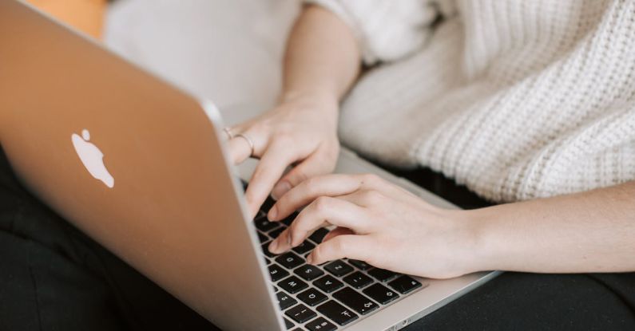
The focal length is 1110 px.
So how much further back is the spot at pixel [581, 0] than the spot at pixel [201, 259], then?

0.178 metres.

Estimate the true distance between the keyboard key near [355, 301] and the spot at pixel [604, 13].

0.252 metres.

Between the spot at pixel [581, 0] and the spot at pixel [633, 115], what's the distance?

0.107 metres.

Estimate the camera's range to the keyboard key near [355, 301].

0.665 metres.

